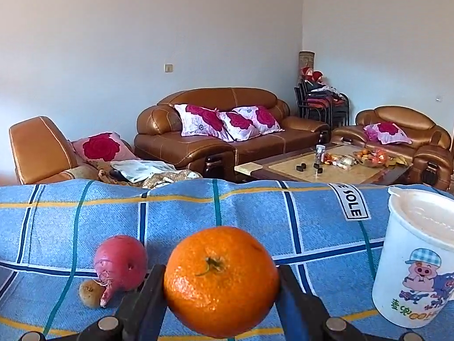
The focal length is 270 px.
Which lies at the greater depth: the pink fruit at <119, 256> or the glossy orange at <220, 282>?
(A) the glossy orange
(B) the pink fruit
Answer: B
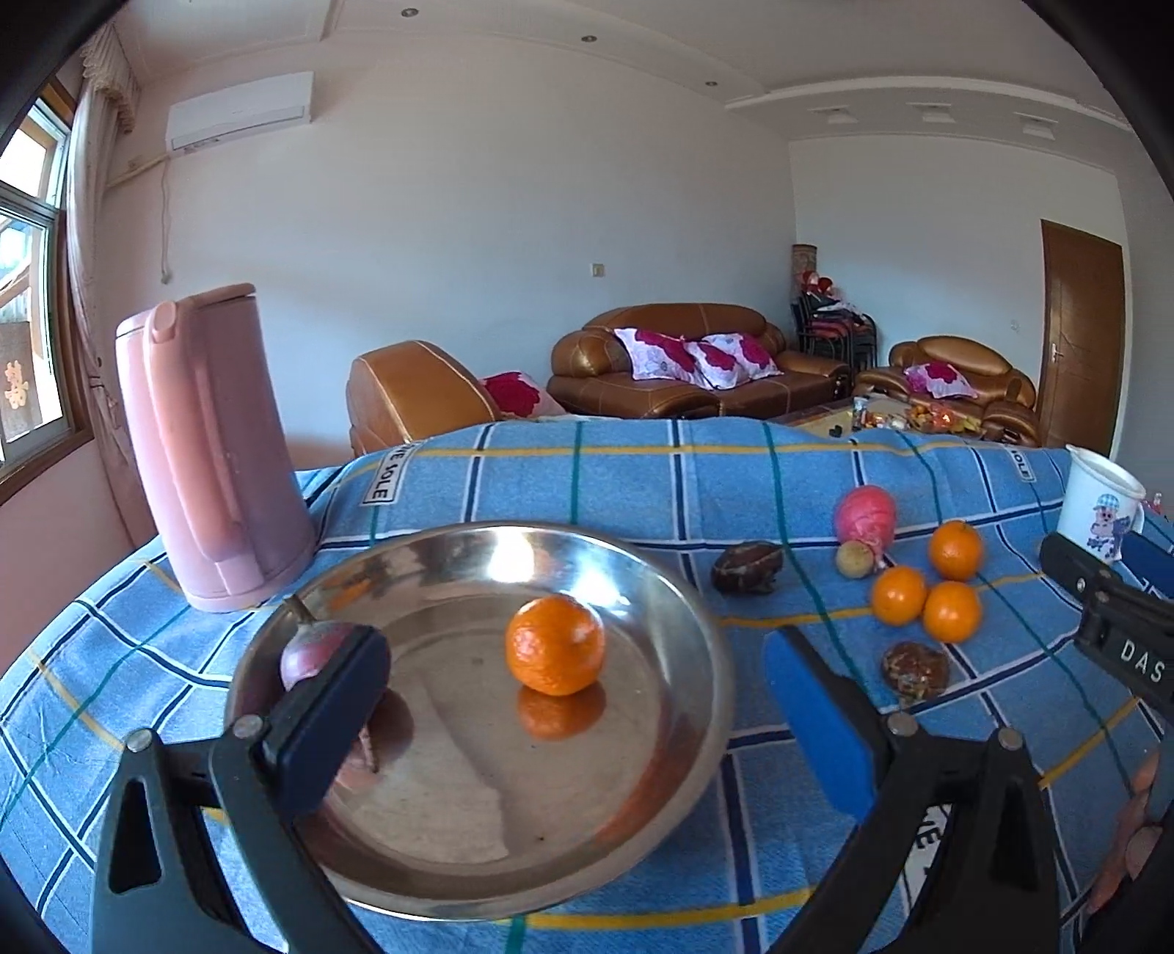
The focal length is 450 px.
Which lies at the greater depth: the pink kettle at <266, 531> or the steel bowl at <483, 813>?
(A) the pink kettle
(B) the steel bowl
Answer: A
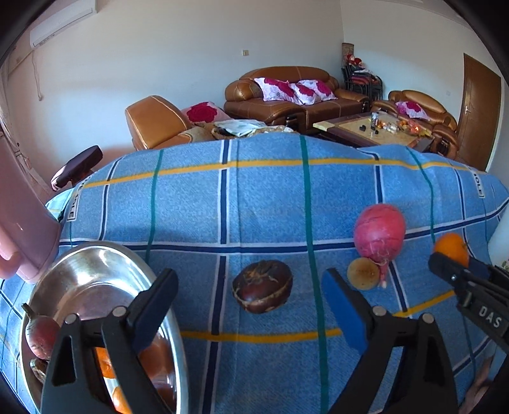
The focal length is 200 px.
Which lies at the greater depth: the dark brown wrinkled round fruit at <262, 286> or the steel bowl at <98, 276>?
(A) the steel bowl
(B) the dark brown wrinkled round fruit
Answer: A
